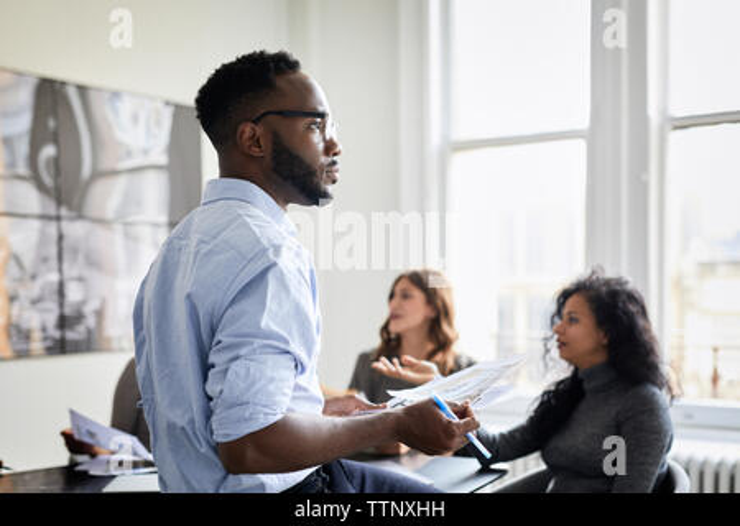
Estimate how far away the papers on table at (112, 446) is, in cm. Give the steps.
Edge pixels: (70, 433), (156, 471)
Physical size: about 26.3 cm
Size in pixels = sqrt((156 - 70)^2 + (471 - 433)^2) = 94 px
Focal length: about 750 px
Distance = focal length * physical size / size in pixels = 750 * 26.3 / 94 = 209.8 cm
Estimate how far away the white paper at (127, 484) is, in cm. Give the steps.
Edge pixels: (103, 488), (159, 487)
Physical size: about 14.7 cm
Size in pixels = sqrt((159 - 103)^2 + (488 - 487)^2) = 56 px
Distance = focal length * physical size / size in pixels = 750 * 14.7 / 56 = 196.9 cm
